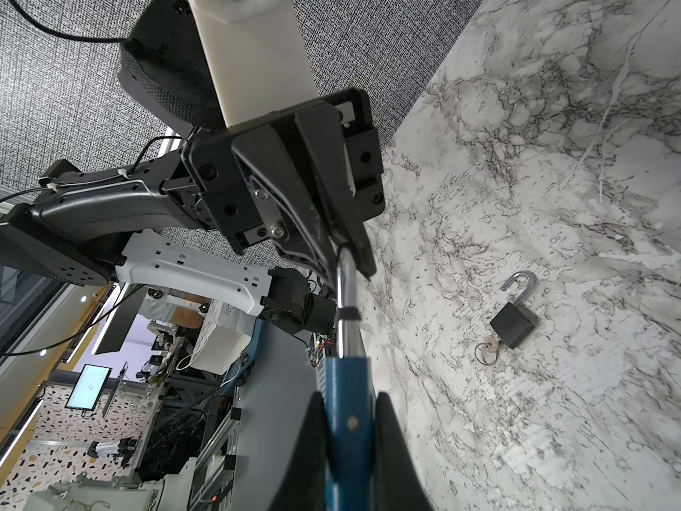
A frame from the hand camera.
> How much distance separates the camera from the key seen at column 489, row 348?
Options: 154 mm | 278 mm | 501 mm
278 mm
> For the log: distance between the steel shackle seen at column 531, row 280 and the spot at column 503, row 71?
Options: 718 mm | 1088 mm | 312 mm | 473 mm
312 mm
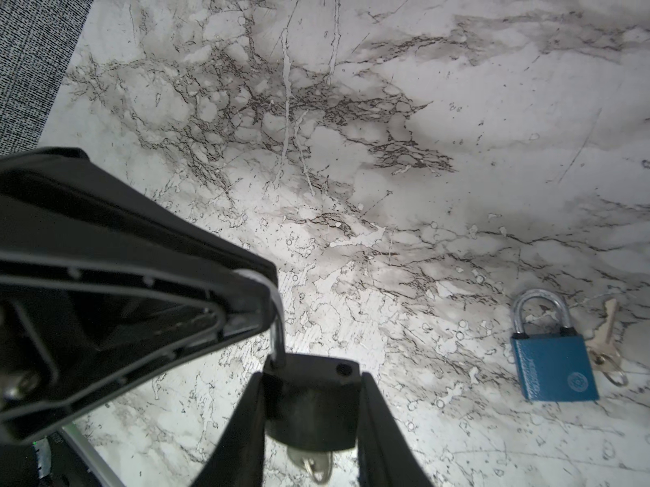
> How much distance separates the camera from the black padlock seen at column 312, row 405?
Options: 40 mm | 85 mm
85 mm
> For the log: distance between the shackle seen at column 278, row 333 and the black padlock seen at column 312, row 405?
23 mm.
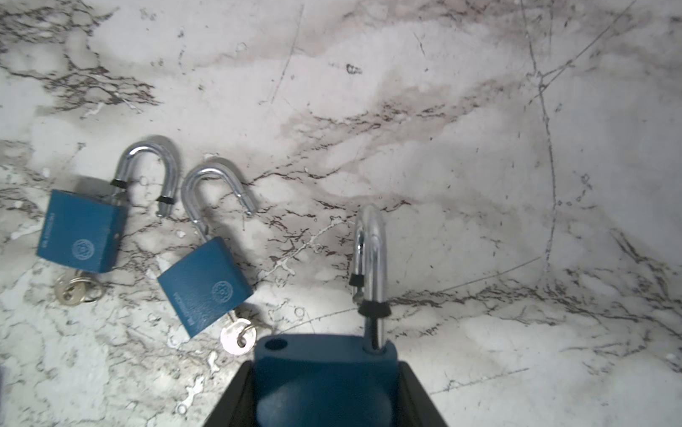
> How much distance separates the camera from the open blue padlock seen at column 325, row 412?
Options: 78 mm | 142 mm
78 mm
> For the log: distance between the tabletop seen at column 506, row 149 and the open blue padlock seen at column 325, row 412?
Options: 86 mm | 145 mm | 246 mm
145 mm
